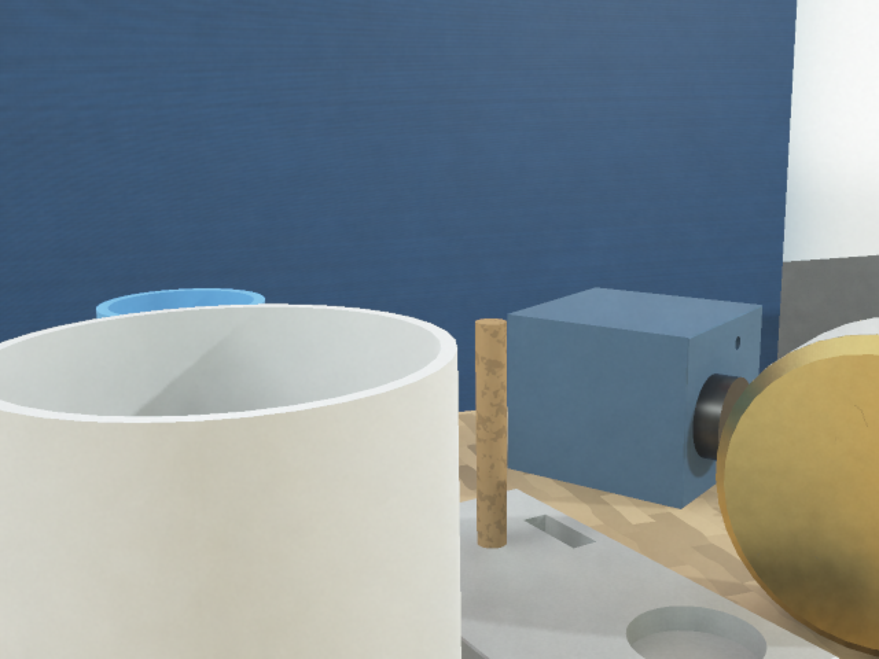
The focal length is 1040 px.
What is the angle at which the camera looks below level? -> 12°
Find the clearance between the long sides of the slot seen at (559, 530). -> 9 millimetres
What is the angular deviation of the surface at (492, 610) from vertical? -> 90°
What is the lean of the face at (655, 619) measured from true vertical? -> 0°
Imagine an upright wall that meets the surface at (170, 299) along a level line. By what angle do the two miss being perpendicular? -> 87°
